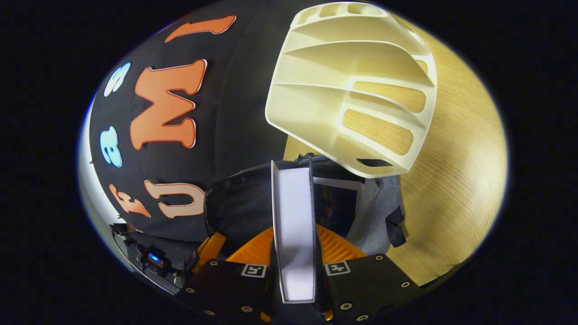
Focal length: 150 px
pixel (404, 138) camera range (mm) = 181
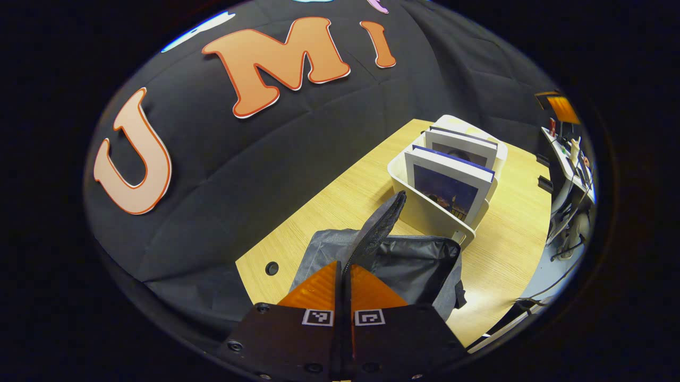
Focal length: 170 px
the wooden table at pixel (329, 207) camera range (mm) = 570
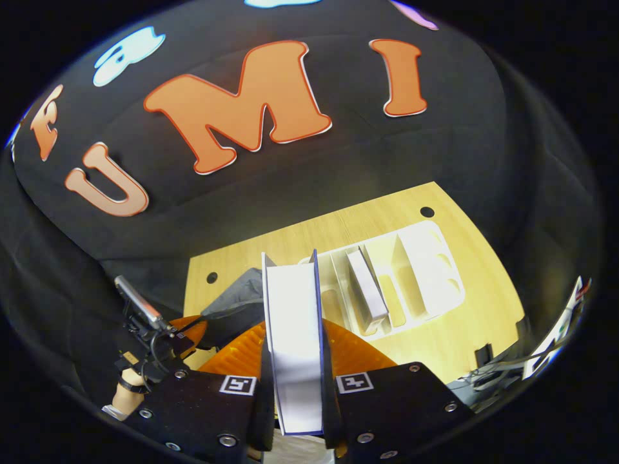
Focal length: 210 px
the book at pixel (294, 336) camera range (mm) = 106
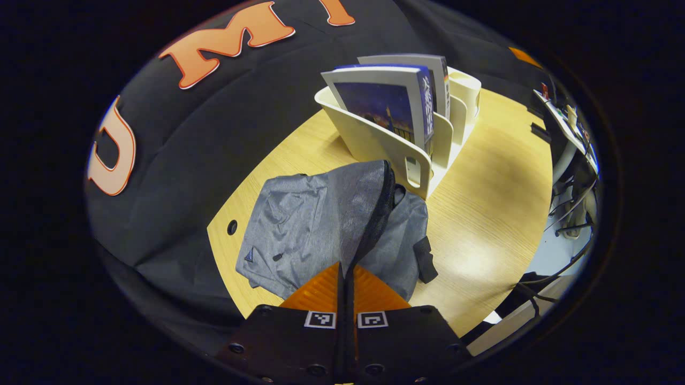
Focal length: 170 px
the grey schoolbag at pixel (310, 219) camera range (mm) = 325
